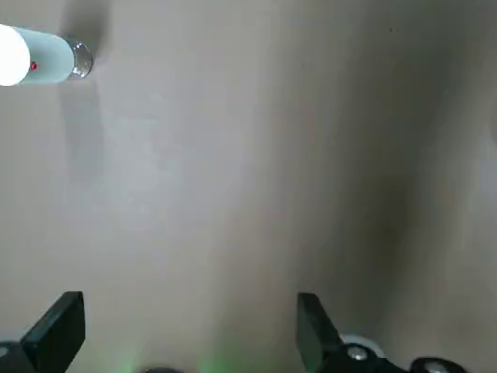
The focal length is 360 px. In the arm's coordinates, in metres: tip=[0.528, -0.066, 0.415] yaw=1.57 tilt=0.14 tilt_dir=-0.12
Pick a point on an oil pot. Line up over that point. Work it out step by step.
Oil pot: at (30, 54)
Spot straight below the gripper: (215, 143)
Gap right in the picture ≈ -0.182 m
Gap up in the picture ≈ 0.120 m
Picture right, in the arm's axes = (cos(yaw), sin(yaw)) = (cos(1.57), sin(1.57)) = (0.001, 1.000)
Picture up, in the arm's axes = (-sin(yaw), cos(yaw)) = (-1.000, 0.001)
Move = gap right × picture right + gap up × picture up = -0.182 × (0.001, 1.000) + 0.120 × (-1.000, 0.001) = (-0.120, -0.182) m
Goal = tip + move = (0.528, -0.066) + (-0.120, -0.182) = (0.408, -0.248) m
Length of the move = √((-0.120)² + (-0.182)²) = 0.218 m
Lined up before the move (within 0.02 m)? 0.218 ≥ 0.02, so no
